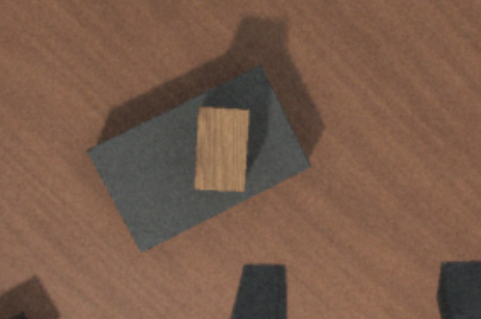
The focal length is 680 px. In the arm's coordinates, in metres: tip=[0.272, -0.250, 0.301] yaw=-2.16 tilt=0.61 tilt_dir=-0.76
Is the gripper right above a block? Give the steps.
Block: pixel (221, 148)
Going straight down, the gripper lands at: (268, 155)
Error right in the image ≈ -0.030 m
Error up in the image ≈ 0.009 m
Image right, in the arm's axes = (cos(yaw), sin(yaw)) = (cos(-2.16), sin(-2.16)) = (-0.556, -0.831)
Image up, in the arm's axes = (-sin(yaw), cos(yaw)) = (0.831, -0.556)
Move = error right * image right + error up * image up = -0.030 * (-0.556, -0.831) + 0.009 * (0.831, -0.556) = (0.024, 0.020) m
Target = tip + move = (0.272, -0.250) + (0.024, 0.020) = (0.296, -0.230) m
Distance to move = sqrt(0.024^2 + 0.020^2) = 0.031 m
Lined up (within 0.02 m)? 0.031 >= 0.02, so no
